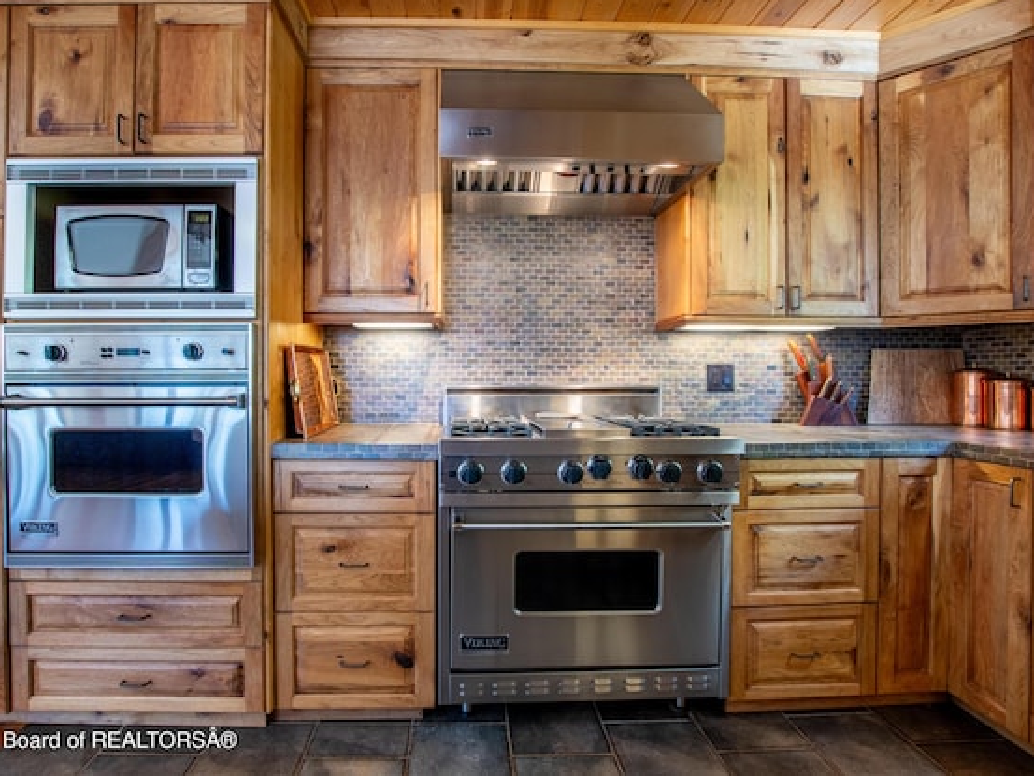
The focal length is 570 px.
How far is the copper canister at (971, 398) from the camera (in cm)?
228.3
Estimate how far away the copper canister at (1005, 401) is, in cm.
217.8
